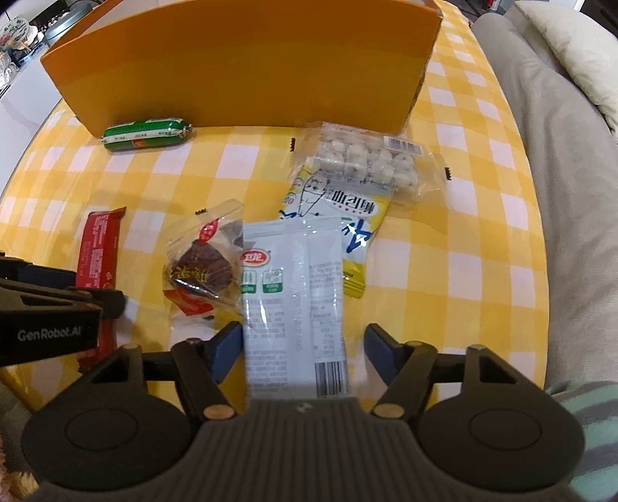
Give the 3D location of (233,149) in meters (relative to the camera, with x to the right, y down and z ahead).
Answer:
(-0.056, -0.085, 0.206)

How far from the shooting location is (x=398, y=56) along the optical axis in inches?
5.55

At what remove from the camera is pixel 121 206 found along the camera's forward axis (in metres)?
0.19

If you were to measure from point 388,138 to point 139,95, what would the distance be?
0.20m

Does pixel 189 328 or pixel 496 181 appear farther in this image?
pixel 496 181

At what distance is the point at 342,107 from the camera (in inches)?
7.50

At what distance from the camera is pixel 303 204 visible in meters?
0.17

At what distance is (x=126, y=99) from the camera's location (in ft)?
0.57

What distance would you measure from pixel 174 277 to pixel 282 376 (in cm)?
7.7

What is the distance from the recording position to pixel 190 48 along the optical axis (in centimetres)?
14.0

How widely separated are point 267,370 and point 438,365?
3.60 inches

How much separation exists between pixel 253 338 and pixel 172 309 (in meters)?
0.06

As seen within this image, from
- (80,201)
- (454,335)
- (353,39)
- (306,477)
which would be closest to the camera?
(306,477)

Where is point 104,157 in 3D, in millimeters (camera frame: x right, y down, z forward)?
(-186, -95, 207)

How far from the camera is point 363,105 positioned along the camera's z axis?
186 mm

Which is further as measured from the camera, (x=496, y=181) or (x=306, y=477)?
(x=496, y=181)

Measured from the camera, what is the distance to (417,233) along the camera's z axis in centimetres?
18.3
